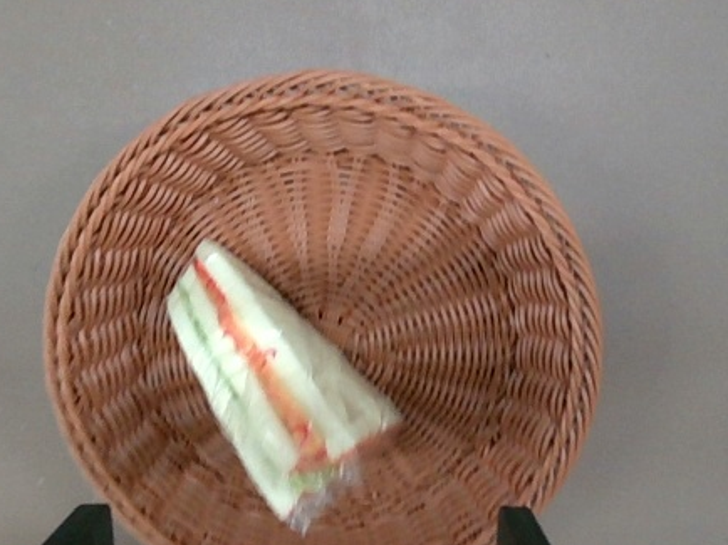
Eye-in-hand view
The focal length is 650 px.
Q: If the photo were rotated a quarter turn clockwise, would the round reddish-brown basket at column 488, row 316 end up nearer the bottom or top?
A: bottom
Q: Was the camera aimed too far left to have the round reddish-brown basket at column 488, row 316 centred?
A: yes
